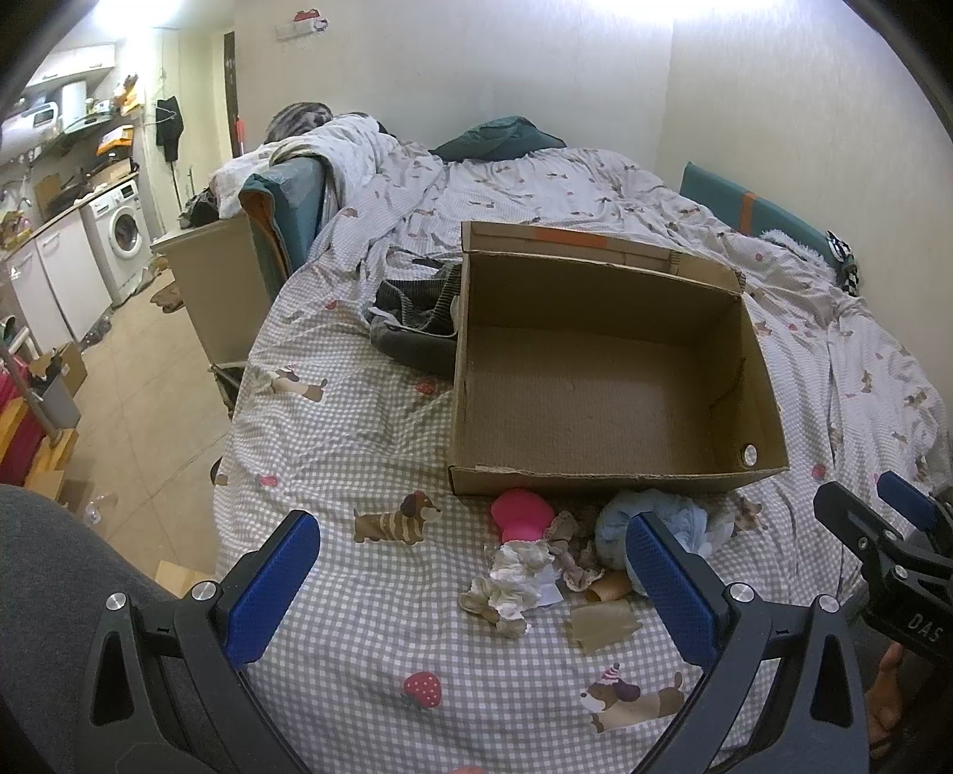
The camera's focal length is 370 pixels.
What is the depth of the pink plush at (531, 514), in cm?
27.2
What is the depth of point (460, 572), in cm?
23.7
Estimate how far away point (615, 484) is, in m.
0.236
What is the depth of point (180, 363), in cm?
117.2
